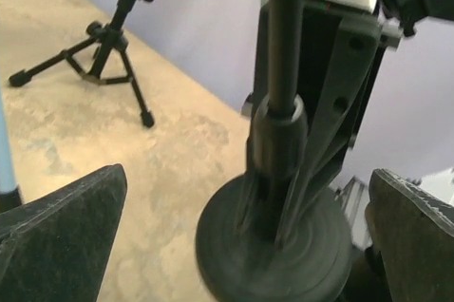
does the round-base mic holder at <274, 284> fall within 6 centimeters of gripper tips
No

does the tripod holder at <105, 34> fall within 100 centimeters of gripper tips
Yes

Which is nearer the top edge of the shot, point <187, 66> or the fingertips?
Point <187, 66>

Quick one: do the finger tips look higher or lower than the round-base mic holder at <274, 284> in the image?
Higher

